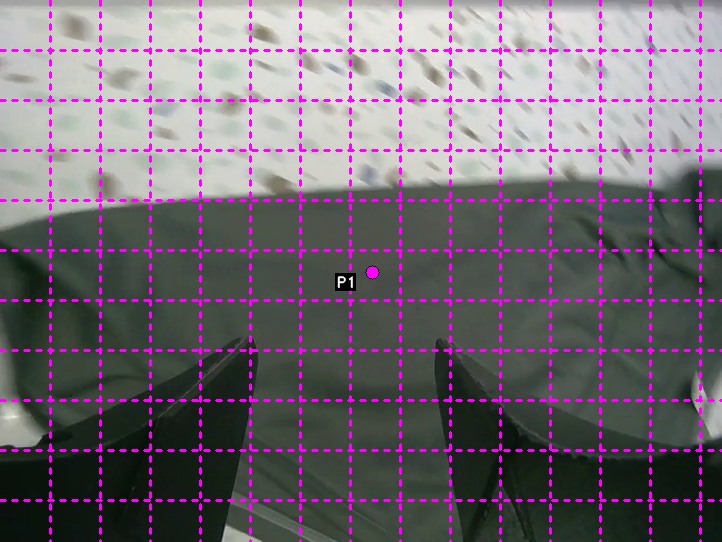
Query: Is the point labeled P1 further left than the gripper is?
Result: no
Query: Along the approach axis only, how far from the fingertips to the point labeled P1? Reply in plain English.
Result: 13.8 centimeters in the pointing direction.
